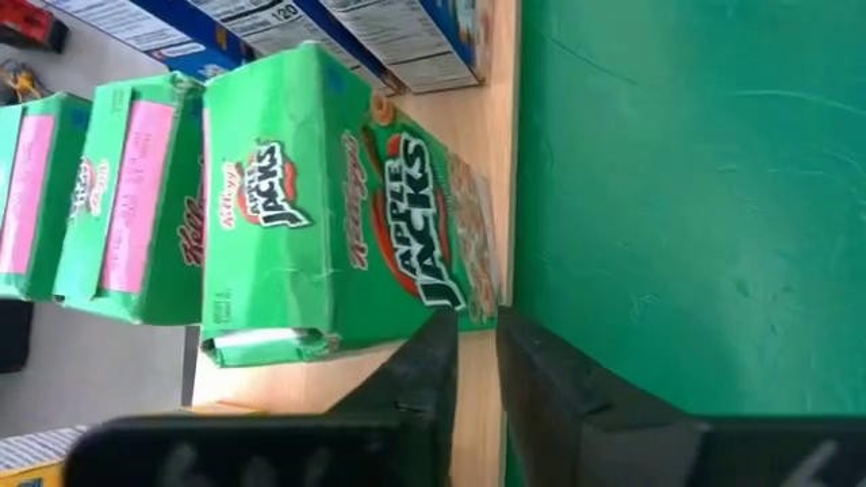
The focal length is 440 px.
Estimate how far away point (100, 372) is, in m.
1.691
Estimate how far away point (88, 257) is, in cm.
12.3
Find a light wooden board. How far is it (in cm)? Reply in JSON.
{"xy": [467, 115], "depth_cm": 21.9}
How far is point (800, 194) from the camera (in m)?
0.197
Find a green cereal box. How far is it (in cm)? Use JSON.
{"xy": [347, 222], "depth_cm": 10.4}
